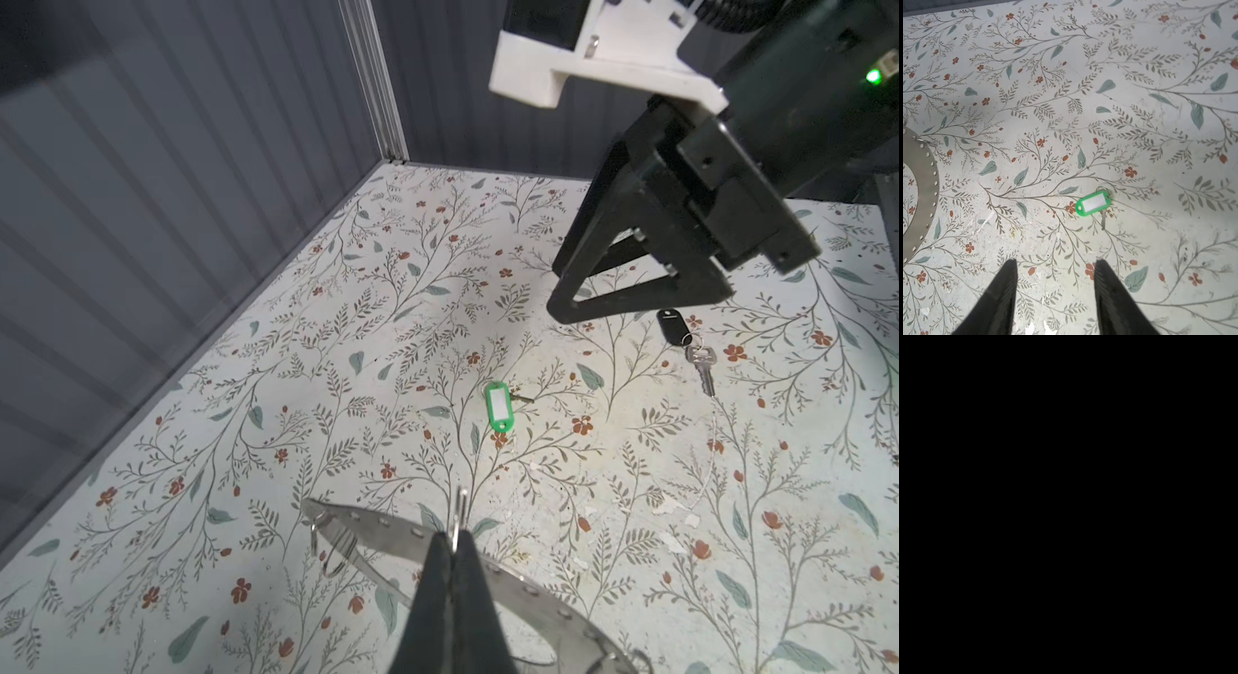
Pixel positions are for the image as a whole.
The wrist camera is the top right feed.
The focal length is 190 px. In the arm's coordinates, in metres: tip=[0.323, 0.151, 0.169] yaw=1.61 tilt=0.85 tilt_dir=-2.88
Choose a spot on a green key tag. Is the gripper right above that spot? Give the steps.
Green key tag: pixel (1093, 202)
Where the gripper would land: (1085, 249)
Offset right in the picture ~ 0.015 m
Offset up in the picture ~ 0.054 m
Picture right, in the arm's axes = (cos(yaw), sin(yaw)) = (cos(1.61), sin(1.61)) = (-0.039, 0.999)
Picture up, in the arm's axes = (-sin(yaw), cos(yaw)) = (-0.999, -0.039)
Move = offset right * picture right + offset up * picture up = 0.015 * (-0.039, 0.999) + 0.054 * (-0.999, -0.039) = (-0.055, 0.013) m
Goal = tip + move = (0.323, 0.151) + (-0.055, 0.013) = (0.268, 0.164) m
Distance to move = sqrt((-0.055)**2 + 0.013**2) = 0.057 m
Lined up (within 0.02 m)? 0.057 >= 0.02, so no
